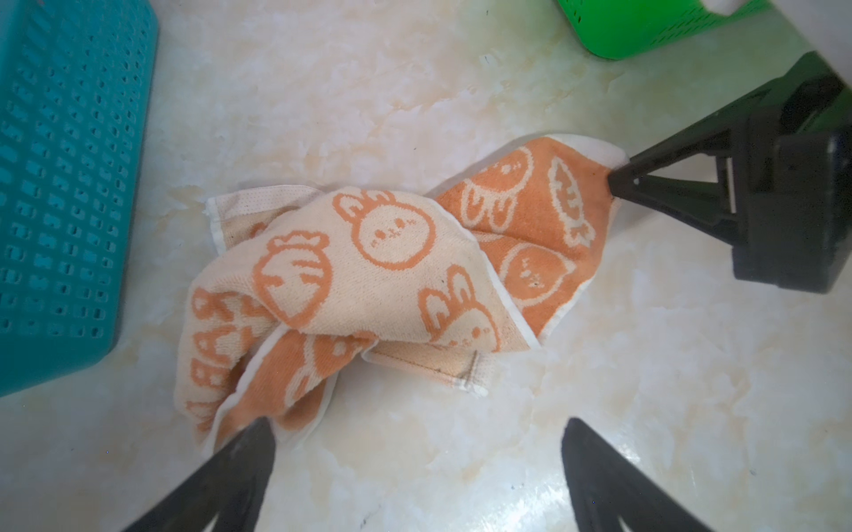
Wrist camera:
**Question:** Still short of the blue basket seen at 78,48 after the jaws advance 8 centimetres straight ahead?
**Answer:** yes

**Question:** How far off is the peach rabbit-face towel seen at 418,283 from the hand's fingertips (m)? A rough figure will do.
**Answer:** 0.08 metres.

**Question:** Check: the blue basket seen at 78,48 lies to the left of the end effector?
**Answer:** yes

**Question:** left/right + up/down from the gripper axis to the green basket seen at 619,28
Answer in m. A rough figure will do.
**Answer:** Move the gripper 0.15 metres to the right and 0.13 metres up.

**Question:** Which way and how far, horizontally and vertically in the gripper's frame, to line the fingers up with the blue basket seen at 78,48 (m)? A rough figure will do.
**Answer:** To line the gripper up with the blue basket seen at 78,48 in its own frame, it should move 0.20 metres to the left and 0.12 metres up.

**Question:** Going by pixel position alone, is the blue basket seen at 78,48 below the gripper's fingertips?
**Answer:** No.

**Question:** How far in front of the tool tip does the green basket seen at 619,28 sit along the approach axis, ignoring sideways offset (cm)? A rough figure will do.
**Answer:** The green basket seen at 619,28: 20 centimetres.

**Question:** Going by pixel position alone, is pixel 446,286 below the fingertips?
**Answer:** No.

